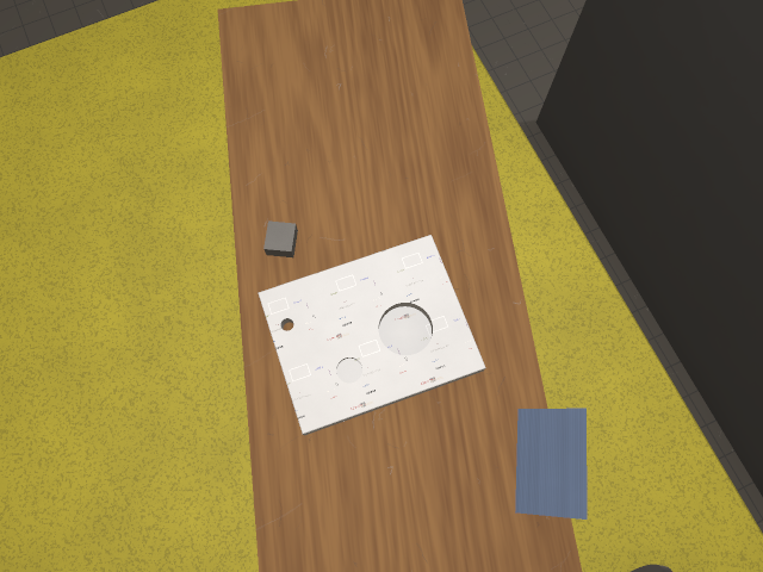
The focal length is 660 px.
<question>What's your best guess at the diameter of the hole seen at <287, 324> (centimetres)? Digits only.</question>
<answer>1.0</answer>
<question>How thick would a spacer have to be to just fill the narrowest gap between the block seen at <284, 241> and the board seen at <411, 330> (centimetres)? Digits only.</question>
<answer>2.3</answer>
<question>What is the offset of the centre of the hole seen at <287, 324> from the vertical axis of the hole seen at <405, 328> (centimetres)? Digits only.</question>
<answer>9.1</answer>
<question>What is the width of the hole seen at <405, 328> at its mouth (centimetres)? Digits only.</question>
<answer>4.1</answer>
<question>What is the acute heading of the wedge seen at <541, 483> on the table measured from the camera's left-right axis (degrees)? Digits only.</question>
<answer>85</answer>
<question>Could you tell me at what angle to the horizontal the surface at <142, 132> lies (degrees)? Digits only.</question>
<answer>0</answer>
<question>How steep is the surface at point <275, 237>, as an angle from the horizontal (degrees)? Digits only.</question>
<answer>0</answer>
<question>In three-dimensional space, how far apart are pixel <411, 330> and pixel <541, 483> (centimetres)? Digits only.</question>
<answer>14.6</answer>
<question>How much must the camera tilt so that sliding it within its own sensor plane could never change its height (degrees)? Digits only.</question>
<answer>18</answer>
